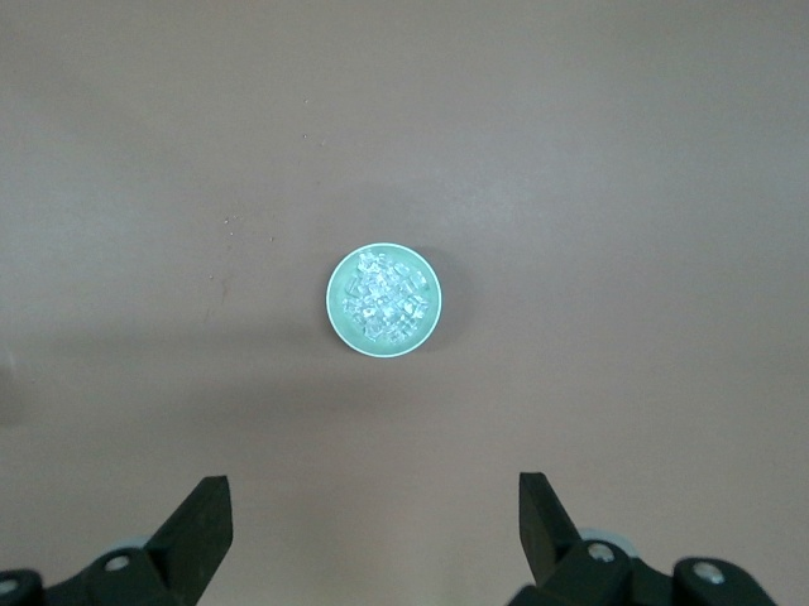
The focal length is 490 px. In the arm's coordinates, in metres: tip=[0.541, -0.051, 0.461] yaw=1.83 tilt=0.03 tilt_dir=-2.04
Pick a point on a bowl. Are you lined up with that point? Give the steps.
Bowl: at (340, 303)
Spot straight below the gripper: (403, 319)
Offset right in the image ~ -0.076 m
Offset up in the image ~ 0.020 m
Image right, in the arm's axes = (cos(yaw), sin(yaw)) = (cos(1.83), sin(1.83)) = (-0.256, 0.967)
Image up, in the arm's axes = (-sin(yaw), cos(yaw)) = (-0.967, -0.256)
Move = offset right * image right + offset up * image up = -0.076 * (-0.256, 0.967) + 0.020 * (-0.967, -0.256) = (0.000, -0.079) m
Target = tip + move = (0.541, -0.051) + (0.000, -0.079) = (0.541, -0.130) m
Length of the move = sqrt(0.000**2 + (-0.079)**2) = 0.079 m
Lined up (within 0.02 m)? 0.079 >= 0.02, so no
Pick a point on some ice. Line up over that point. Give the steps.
Ice: at (386, 298)
Spot straight below the gripper: (403, 319)
Offset right in the image ~ -0.021 m
Offset up in the image ~ 0.025 m
Image right, in the arm's axes = (cos(yaw), sin(yaw)) = (cos(1.83), sin(1.83)) = (-0.256, 0.967)
Image up, in the arm's axes = (-sin(yaw), cos(yaw)) = (-0.967, -0.256)
Move = offset right * image right + offset up * image up = -0.021 * (-0.256, 0.967) + 0.025 * (-0.967, -0.256) = (-0.019, -0.027) m
Target = tip + move = (0.541, -0.051) + (-0.019, -0.027) = (0.522, -0.078) m
Length of the move = sqrt((-0.019)**2 + (-0.027)**2) = 0.033 m
Lined up before the move (within 0.02 m)? 0.033 >= 0.02, so no
